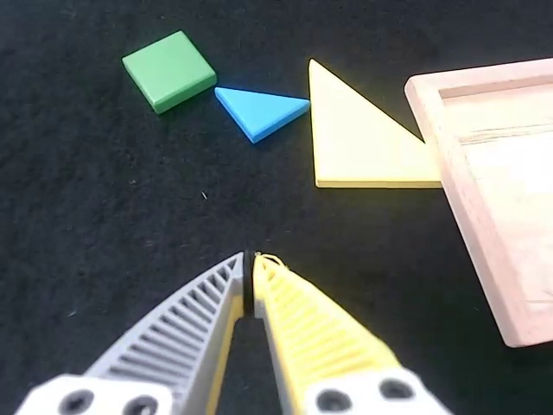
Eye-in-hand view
| sensor-to-point at (511, 392) distance | 14.8 cm. |
| camera depth of the blue triangle at (263, 112) | 18.8 cm. |
| the point at (58, 90) vs the point at (196, 325) nearer camera | The point at (196, 325). |
